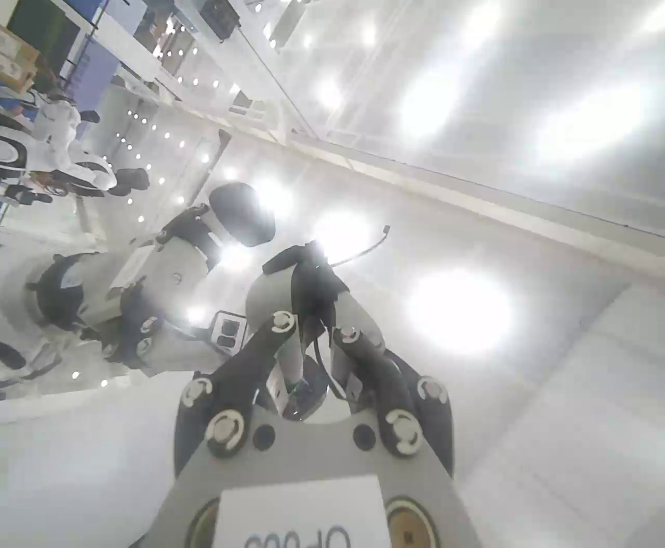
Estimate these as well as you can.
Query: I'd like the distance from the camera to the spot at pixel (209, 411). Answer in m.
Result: Roughly 0.071 meters from the viewpoint.
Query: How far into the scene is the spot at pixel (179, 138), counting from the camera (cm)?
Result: 571.3 centimeters or so.
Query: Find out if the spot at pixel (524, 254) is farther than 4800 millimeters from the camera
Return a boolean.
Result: False
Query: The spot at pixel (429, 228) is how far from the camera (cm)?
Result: It's 259.1 centimeters away.
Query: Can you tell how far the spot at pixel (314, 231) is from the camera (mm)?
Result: Somewhere near 3404 millimeters.
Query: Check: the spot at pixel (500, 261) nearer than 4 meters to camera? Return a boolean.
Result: True
